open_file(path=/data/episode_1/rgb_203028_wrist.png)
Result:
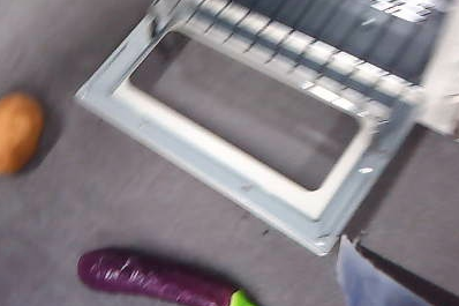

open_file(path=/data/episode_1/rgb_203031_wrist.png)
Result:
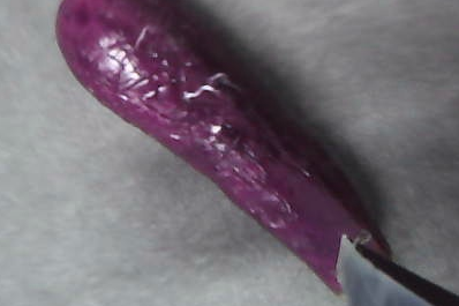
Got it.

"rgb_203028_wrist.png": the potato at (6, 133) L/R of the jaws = left
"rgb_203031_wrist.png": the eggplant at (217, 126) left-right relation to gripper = right
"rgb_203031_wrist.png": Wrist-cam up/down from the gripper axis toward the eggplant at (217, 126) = up
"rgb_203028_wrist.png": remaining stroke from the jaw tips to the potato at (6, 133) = 40 centimeters
